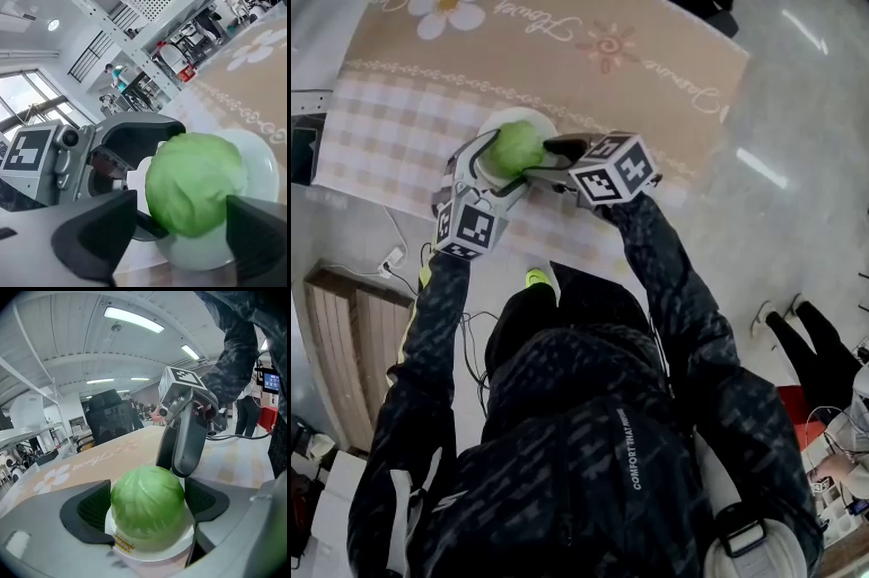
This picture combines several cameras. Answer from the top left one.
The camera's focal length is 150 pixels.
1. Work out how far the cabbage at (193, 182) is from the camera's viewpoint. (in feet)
0.3 ft.
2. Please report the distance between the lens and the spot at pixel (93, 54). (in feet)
19.8 ft.
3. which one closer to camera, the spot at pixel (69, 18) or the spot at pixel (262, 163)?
The spot at pixel (262, 163).
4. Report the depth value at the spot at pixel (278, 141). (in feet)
0.3 ft.
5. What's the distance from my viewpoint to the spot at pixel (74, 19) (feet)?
16.3 ft.
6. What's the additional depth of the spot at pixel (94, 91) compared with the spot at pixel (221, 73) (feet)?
21.3 ft.
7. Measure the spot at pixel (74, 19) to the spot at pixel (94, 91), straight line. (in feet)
10.8 ft.
